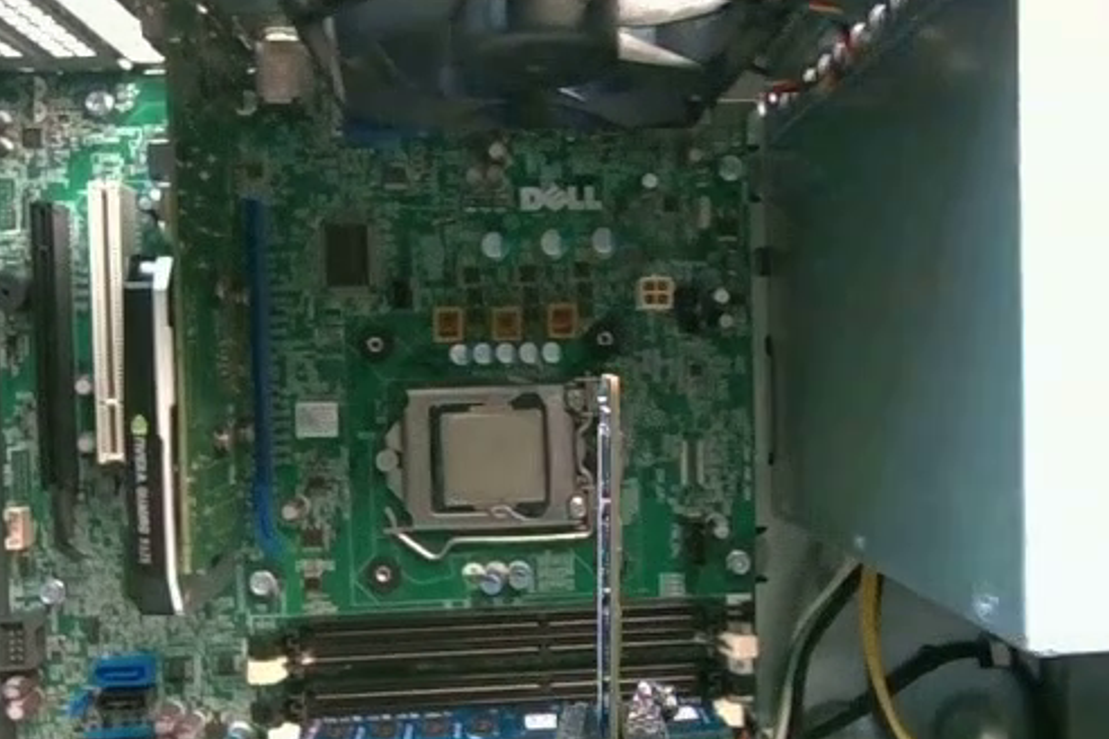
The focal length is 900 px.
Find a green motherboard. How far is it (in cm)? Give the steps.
Position in the image: (400, 312)
Endpoints: (1, 420), (751, 402)
Size in the image = sqrt((751 - 1)^2 + (420 - 402)^2) = 750 px
Actual size ≈ 24.3 cm
Depth = focal length * actual size / size in the image = 900 * 24.3 / 750 = 29.2 cm
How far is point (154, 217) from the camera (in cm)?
28.0
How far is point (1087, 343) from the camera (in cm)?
16.1
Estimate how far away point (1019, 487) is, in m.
0.16
